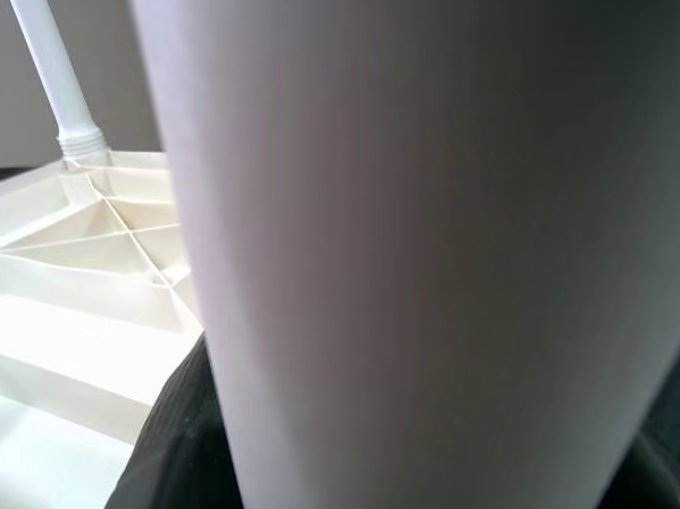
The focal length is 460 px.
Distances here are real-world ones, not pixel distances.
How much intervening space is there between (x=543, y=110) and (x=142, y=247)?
0.290 m

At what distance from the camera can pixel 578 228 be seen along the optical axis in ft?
0.142

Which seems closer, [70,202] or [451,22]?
[451,22]

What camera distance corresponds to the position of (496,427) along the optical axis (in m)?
0.054

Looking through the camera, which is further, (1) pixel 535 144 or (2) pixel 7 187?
(2) pixel 7 187

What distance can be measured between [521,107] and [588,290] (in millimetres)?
20

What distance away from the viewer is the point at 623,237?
1.74 inches

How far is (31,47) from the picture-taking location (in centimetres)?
44.6

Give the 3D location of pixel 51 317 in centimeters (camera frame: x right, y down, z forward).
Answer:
(-17.3, 3.8, 27.1)

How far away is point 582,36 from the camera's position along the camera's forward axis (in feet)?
0.123

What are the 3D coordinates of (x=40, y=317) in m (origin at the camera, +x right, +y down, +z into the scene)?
(-0.180, 0.038, 0.271)

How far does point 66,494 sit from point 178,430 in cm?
14.5

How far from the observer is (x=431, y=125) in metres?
0.041

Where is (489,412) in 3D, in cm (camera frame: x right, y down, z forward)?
(1.7, 1.8, 5.3)

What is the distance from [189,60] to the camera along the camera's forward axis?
0.150 feet

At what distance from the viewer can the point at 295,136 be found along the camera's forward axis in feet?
0.143

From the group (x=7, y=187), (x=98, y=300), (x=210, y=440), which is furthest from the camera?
(x=7, y=187)

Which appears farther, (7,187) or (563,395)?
(7,187)

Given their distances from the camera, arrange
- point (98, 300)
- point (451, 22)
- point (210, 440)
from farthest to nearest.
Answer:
point (98, 300) > point (210, 440) > point (451, 22)

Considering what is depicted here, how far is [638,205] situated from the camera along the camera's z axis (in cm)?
4.3

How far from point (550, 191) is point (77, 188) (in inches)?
19.65

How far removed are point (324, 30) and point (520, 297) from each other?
0.104 ft

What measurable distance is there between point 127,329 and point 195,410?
21.9 cm
